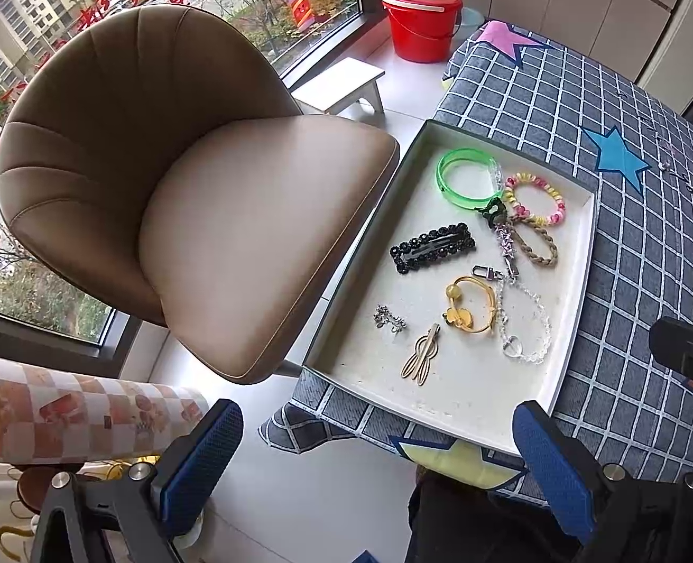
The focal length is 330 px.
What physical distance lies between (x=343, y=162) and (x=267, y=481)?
0.82 meters

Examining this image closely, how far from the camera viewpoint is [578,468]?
0.191 feet

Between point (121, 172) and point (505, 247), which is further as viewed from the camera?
point (121, 172)

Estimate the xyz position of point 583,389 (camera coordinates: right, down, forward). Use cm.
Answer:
(22.8, 10.1, 24.2)

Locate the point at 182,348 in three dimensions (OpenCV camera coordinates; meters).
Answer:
(-0.530, 0.201, 0.941)

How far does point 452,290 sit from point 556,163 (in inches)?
9.18

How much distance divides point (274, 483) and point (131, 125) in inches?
36.38

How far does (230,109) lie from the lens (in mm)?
566

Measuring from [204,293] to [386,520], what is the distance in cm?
71.7

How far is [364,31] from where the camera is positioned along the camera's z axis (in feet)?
3.71

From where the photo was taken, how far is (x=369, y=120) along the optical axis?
3.724 ft

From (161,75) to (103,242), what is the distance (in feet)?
1.05

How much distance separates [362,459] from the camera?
75.3cm

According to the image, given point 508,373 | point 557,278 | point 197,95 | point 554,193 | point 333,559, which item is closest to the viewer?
point 508,373

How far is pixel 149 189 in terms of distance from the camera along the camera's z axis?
0.57 meters

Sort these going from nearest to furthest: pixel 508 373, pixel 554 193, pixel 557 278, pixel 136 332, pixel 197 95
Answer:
pixel 508 373 < pixel 557 278 < pixel 554 193 < pixel 197 95 < pixel 136 332

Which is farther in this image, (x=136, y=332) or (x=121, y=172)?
(x=136, y=332)

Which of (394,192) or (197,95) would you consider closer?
(394,192)

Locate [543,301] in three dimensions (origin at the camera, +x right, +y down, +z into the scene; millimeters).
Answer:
(189, 16, 274)

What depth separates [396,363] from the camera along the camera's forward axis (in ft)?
0.91

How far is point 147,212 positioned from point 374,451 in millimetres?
769

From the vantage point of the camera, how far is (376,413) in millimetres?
267

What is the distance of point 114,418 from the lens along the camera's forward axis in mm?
481
